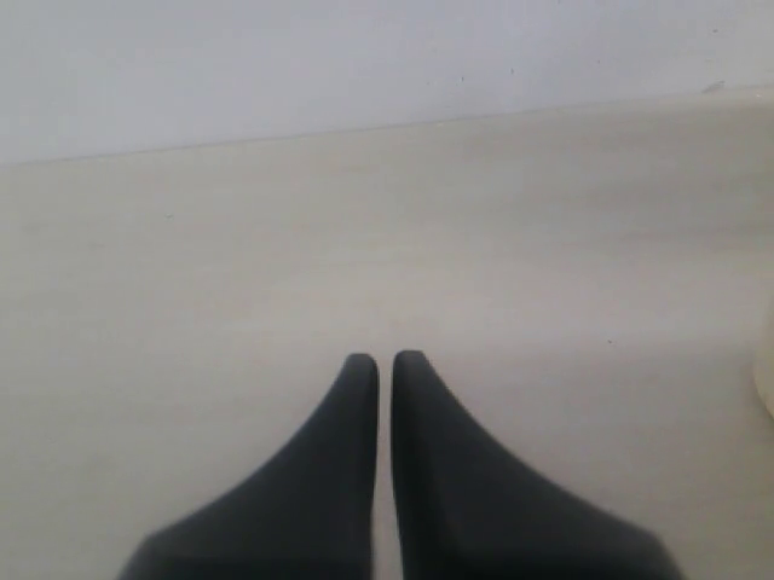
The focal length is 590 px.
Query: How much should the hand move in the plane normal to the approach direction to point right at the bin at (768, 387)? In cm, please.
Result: Right by 20 cm, then down by 10 cm
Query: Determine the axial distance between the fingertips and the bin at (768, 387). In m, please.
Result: Around 0.17 m
